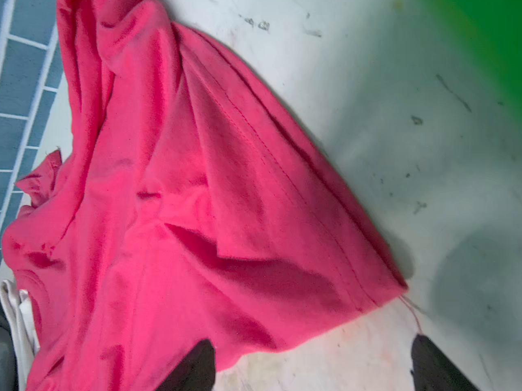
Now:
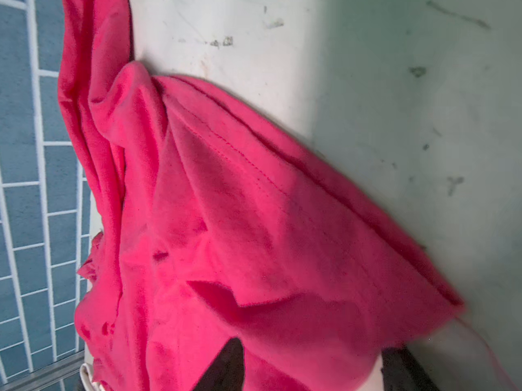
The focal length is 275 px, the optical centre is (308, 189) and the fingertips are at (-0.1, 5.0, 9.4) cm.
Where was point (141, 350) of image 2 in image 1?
[89, 276]
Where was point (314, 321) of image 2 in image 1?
[288, 281]
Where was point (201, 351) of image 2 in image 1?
[162, 288]
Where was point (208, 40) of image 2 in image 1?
[242, 15]
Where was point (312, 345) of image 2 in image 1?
[281, 299]
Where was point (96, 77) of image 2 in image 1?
[111, 0]
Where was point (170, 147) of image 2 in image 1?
[183, 100]
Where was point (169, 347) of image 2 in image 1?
[129, 279]
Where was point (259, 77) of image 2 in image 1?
[287, 70]
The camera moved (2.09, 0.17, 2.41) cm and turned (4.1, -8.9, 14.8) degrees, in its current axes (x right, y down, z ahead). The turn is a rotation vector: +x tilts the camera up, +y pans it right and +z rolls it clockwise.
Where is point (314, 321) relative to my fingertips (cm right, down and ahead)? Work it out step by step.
Same point in image 1: (288, 281)
Lens distortion: small
Corrected for the turn = (288, 281) rotated by (-4.1, 8.9, -14.8) degrees = (358, 301)
Parallax in x = 358 - 314 = 44 px
Pixels from centre = 358 - 308 = 50 px
Depth = (focal length * move right - pixels from centre * move ahead) / parallax = (275 * 2.09 - 50 * 2.41) / 44 = (574.75 - 120.5) / 44 = 454.25 / 44 = 10.3 cm
Right of the camera ~ 0.2 cm
Down from the camera ~ 4.6 cm
From the fingertips = (right, down, depth) - fingertips = (0.2, 4.6, 10.3) - (-0.1, 5.0, 9.4) = (0.3, -0.4, 0.9) cm
Would closing now pinch that exact spot? maybe
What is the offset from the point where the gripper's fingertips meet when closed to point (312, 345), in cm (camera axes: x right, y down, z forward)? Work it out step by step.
Same point in image 1: (281, 299)
Lens distortion: small
Corrected for the turn = (281, 299) rotated by (-4.1, 8.9, -14.8) degrees = (356, 321)
Parallax in x = 356 - 312 = 44 px
Pixels from centre = 356 - 308 = 48 px
Depth = (focal length * move right - pixels from centre * move ahead) / parallax = (275 * 2.09 - 48 * 2.41) / 44 = (574.75 - 115.68) / 44 = 459.07 / 44 = 10.4 cm
Right of the camera ~ 0.1 cm
Down from the camera ~ 5.5 cm
From the fingertips = (right, down, depth) - fingertips = (0.1, 5.5, 10.4) - (-0.1, 5.0, 9.4) = (0.2, 0.5, 1.0) cm
Would closing now pinch that exact spot? maybe
